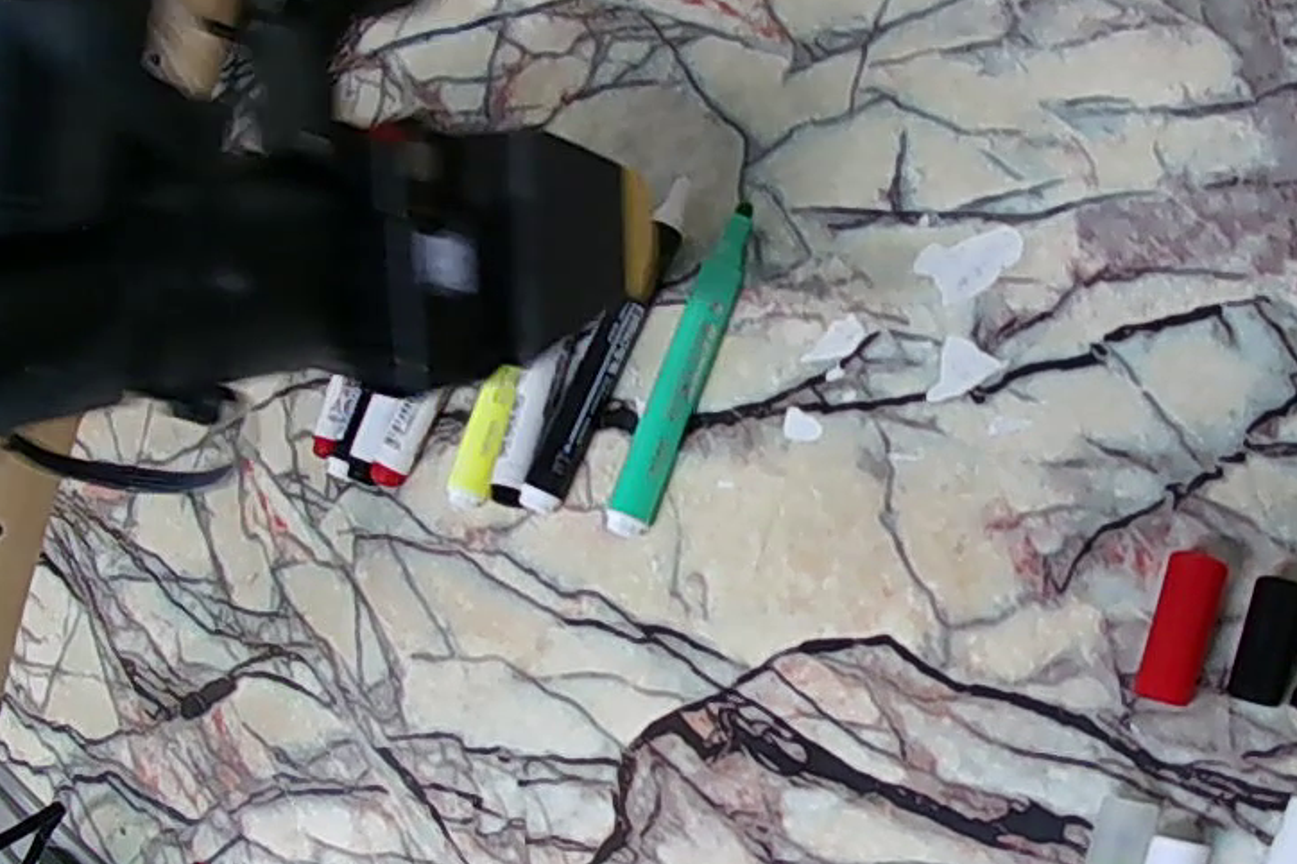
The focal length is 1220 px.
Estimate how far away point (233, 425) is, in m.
0.566
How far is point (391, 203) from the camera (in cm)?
26.8
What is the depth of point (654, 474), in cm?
40.0
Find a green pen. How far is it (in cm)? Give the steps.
Position in the image: (633, 506)
Opposite edges: (622, 533), (747, 205)
Size in pixels = sqrt((747 - 622)**2 + (533 - 205)**2) = 351 px
Real size ~ 12.3 cm
Distance = focal length * real size / size in pixels = 1220 * 12.3 / 351 = 42.8 cm
